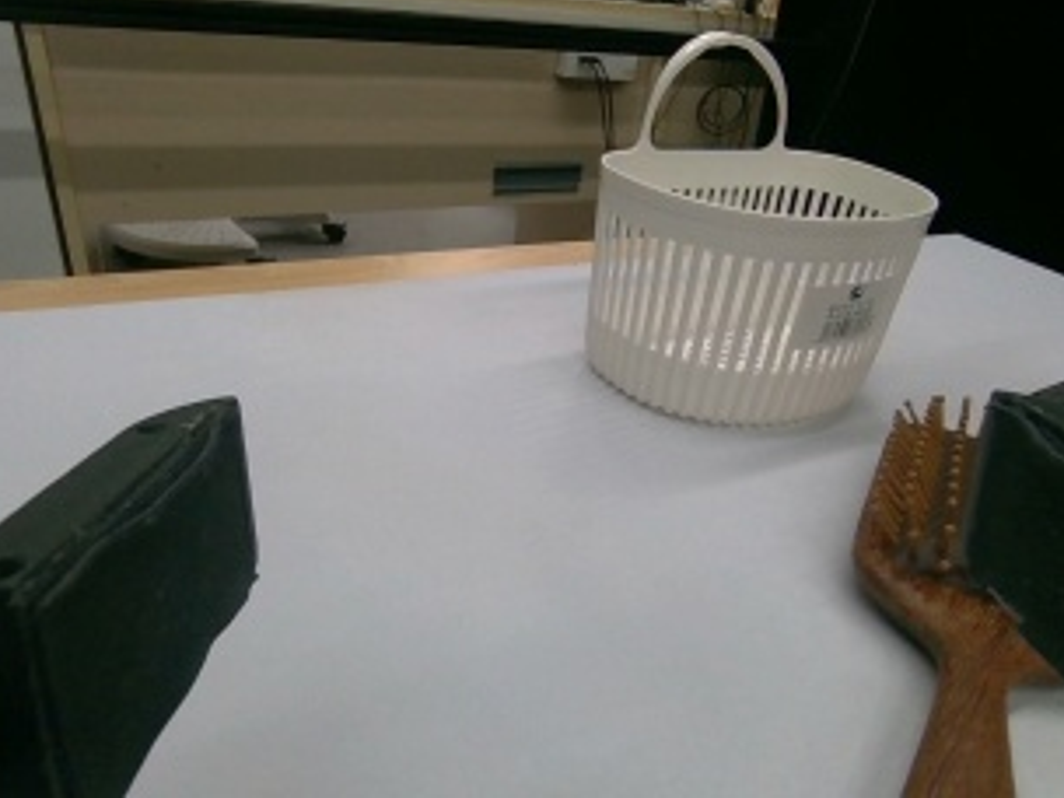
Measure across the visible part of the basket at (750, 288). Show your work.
Actual size ≈ 14.3 cm
Edge pixels: (600, 181), (898, 303)
Size in pixels = √((898 - 600)² + (303 - 181)²) = 322 px
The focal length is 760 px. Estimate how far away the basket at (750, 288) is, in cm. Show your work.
Distance = focal length × actual size / size in pixels = 760 × 14.3 / 322 = 33.8 cm
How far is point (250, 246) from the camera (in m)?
1.877
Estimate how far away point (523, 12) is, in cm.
134.8
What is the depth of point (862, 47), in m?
1.262
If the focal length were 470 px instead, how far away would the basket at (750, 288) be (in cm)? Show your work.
Distance = focal length × actual size / size in pixels = 470 × 14.3 / 322 = 20.9 cm
